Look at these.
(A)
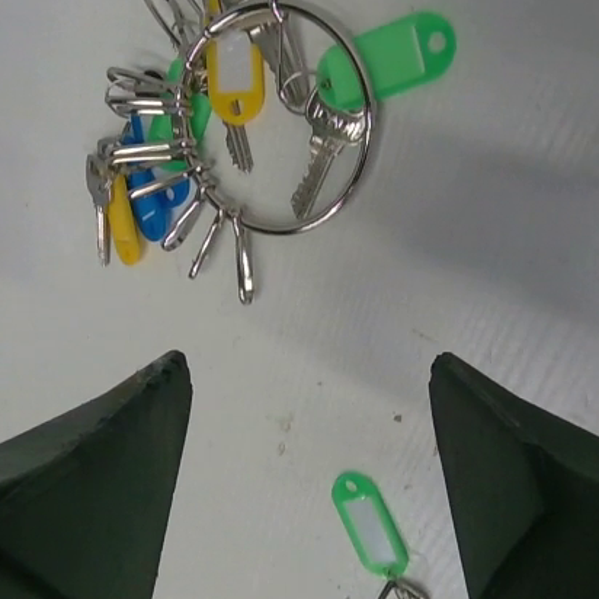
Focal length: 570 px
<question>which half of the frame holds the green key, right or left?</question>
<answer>left</answer>
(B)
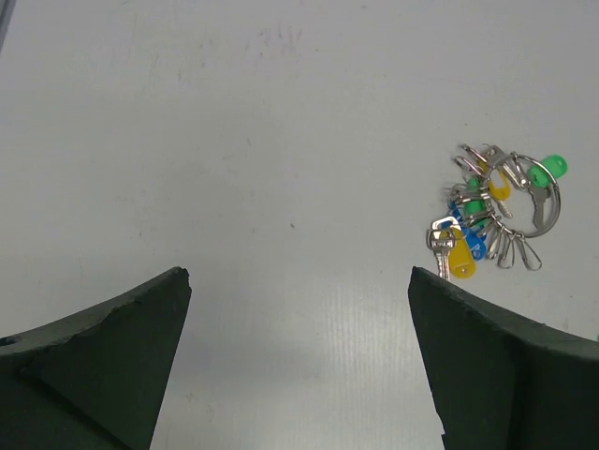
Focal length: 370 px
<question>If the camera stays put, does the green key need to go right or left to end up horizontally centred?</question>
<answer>left</answer>
